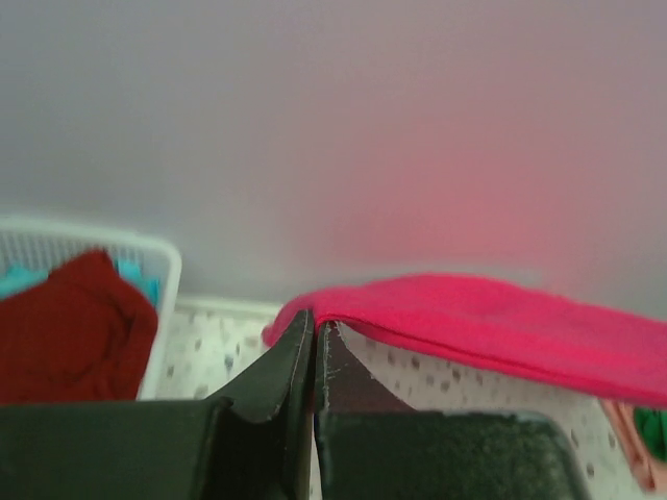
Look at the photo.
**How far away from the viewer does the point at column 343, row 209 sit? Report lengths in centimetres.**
49.2 centimetres

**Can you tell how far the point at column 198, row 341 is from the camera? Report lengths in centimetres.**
56.2 centimetres

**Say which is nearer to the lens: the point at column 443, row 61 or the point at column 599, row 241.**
The point at column 443, row 61

